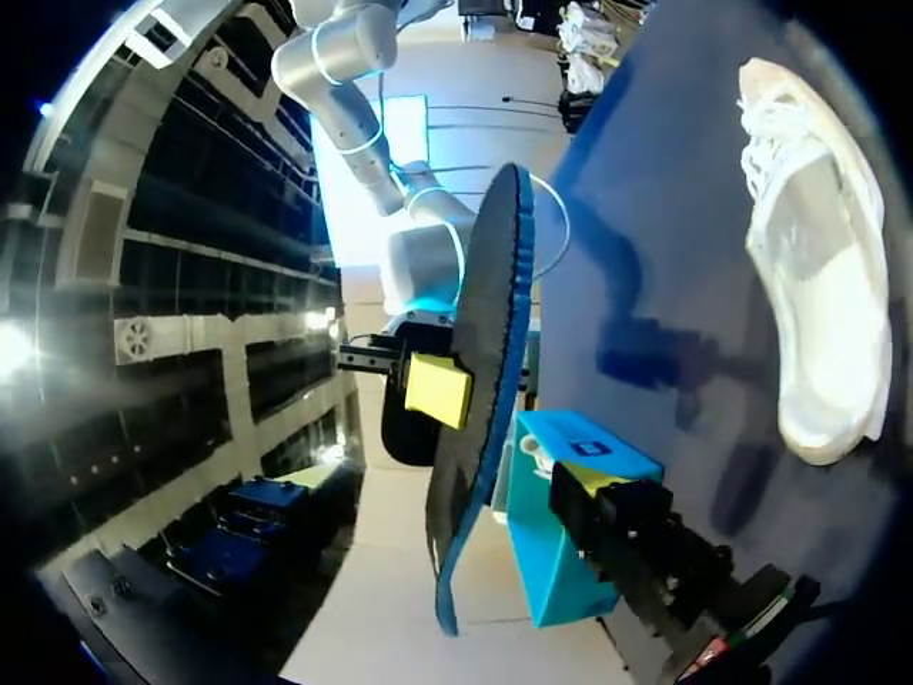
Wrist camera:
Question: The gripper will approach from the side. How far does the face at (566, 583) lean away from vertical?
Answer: Approximately 1°

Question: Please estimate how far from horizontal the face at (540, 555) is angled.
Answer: Approximately 90°

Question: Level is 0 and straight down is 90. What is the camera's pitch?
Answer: Approximately 0°

